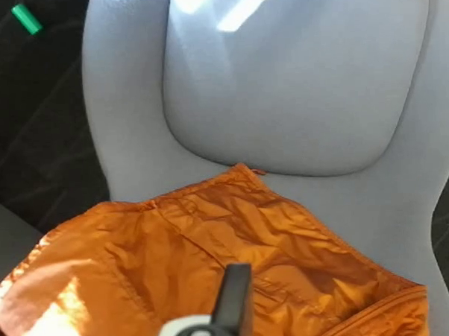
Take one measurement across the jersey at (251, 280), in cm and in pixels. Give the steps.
Real size: about 56.5 cm
Edge pixels: (26, 256), (426, 299)
Size in the image = sqrt((426 - 26)^2 + (299 - 256)^2) = 402 px
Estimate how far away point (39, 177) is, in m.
1.293
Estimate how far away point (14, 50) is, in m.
1.200
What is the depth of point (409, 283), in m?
0.864
